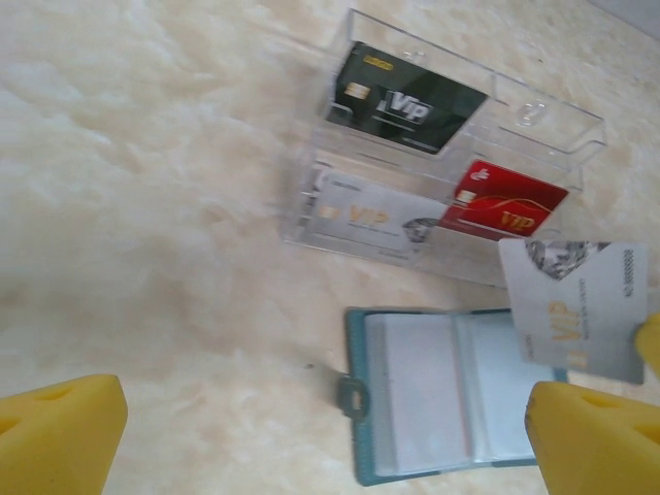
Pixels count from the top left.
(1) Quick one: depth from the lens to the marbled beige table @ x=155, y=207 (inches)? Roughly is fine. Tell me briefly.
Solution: 10 inches, roughly.
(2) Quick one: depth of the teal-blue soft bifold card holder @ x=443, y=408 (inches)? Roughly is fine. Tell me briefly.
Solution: 10 inches, roughly.
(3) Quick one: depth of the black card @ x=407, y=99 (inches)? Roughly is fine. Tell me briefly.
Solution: 9 inches, roughly.
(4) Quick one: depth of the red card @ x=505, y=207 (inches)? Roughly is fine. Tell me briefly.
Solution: 11 inches, roughly.
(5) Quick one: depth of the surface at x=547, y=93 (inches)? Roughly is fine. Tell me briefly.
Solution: 18 inches, roughly.
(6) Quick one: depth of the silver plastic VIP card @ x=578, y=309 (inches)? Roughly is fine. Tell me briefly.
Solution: 7 inches, roughly.
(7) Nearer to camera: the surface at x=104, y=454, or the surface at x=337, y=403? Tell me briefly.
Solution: The surface at x=104, y=454, by the look of it.
